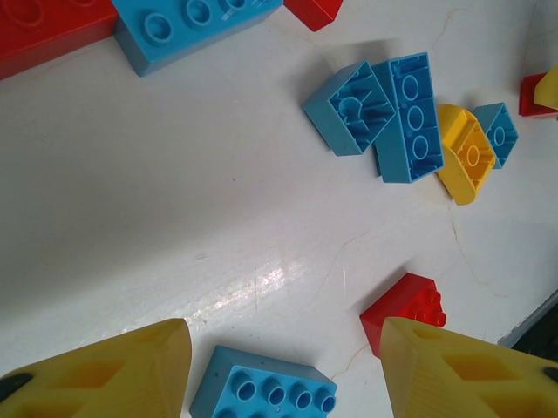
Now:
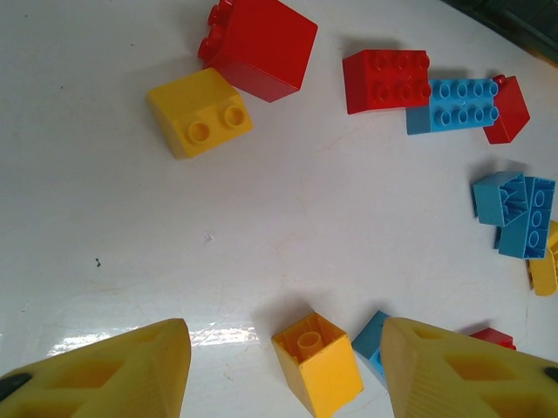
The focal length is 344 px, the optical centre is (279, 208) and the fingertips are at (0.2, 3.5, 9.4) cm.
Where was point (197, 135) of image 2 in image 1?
out of view
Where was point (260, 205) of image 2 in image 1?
out of view
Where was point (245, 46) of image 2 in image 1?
out of view
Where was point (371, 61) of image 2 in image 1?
out of view
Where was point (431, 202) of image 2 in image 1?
[239, 162]
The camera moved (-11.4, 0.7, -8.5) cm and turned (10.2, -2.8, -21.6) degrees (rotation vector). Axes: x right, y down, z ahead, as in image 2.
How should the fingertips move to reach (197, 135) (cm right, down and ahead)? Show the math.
In image 1: out of view, so can't triangulate
Estimated depth ≈ 13.7 cm
Right of the camera = (x − centre x) × depth / focal length = (197 − 279) × 13.7 / 344 = -3.3 cm
Down from the camera = (y − centre y) × depth / focal length = (135 − 208) × 13.7 / 344 = -2.9 cm
Offset = (right, down, depth) − fingertips = (-3.3, -2.9, 13.7) − (0.2, 3.5, 9.4) = (-3.5, -6.4, 4.3) cm
Between the fingers? no
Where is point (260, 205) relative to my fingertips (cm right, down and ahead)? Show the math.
In image 1: out of view, so can't triangulate
Estimated depth ≈ 18.3 cm
Right of the camera = (x − centre x) × depth / focal length = (260 − 279) × 18.3 / 344 = -1.0 cm
Down from the camera = (y − centre y) × depth / focal length = (205 − 208) × 18.3 / 344 = -0.2 cm
Offset = (right, down, depth) − fingertips = (-1.0, -0.2, 18.3) − (0.2, 3.5, 9.4) = (-1.2, -3.7, 8.9) cm
Between the fingers? no
